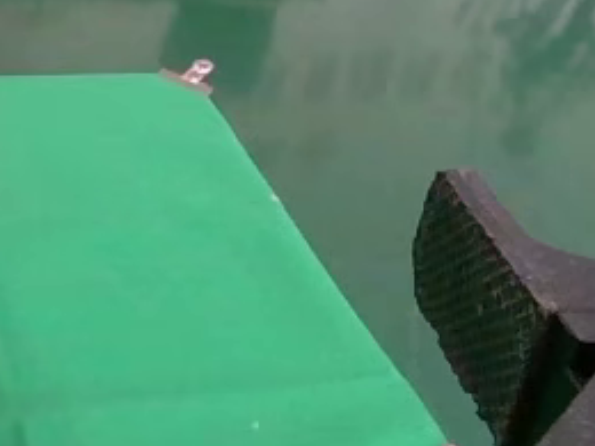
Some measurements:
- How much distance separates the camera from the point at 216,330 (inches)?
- 34.6in
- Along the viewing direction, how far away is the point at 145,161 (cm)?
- 106.3cm
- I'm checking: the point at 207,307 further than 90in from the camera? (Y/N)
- N
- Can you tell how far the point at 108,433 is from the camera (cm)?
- 76.9cm
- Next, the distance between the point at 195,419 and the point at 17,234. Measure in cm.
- 27.0cm
